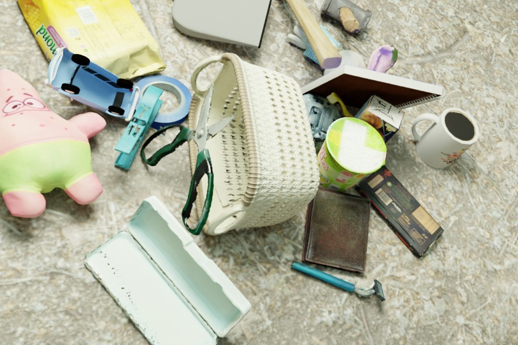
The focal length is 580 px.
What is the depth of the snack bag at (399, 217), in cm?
96.3
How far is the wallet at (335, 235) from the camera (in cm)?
89.1
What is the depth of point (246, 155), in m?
0.76
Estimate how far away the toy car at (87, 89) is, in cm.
82.2
